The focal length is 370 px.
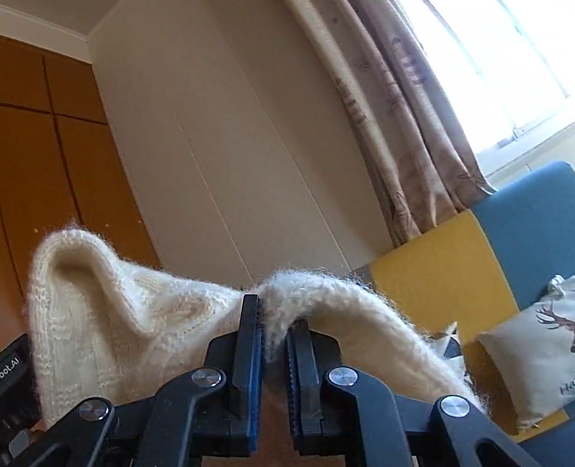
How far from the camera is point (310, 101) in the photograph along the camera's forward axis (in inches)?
57.21

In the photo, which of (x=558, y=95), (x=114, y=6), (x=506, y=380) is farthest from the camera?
(x=114, y=6)

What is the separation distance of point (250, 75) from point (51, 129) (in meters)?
0.96

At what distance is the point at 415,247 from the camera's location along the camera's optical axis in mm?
1144

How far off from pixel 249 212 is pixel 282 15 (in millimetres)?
921

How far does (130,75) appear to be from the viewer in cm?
170.3

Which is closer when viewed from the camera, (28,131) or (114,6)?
(28,131)

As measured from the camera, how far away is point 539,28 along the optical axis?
3.856 ft

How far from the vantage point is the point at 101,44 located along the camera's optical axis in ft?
5.75

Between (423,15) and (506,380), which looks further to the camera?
(423,15)

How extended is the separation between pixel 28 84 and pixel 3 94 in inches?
7.11

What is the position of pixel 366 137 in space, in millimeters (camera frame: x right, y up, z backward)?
(294, 350, -1286)

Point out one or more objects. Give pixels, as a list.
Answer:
- fluffy cream knitted garment (107, 319)

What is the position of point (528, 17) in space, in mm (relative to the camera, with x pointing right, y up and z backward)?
(1151, 971, -1188)

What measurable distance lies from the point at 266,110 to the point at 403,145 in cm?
62.1

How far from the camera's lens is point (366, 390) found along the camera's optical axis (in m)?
0.07

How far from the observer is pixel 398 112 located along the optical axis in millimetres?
1207

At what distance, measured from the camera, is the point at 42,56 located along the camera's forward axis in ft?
4.59
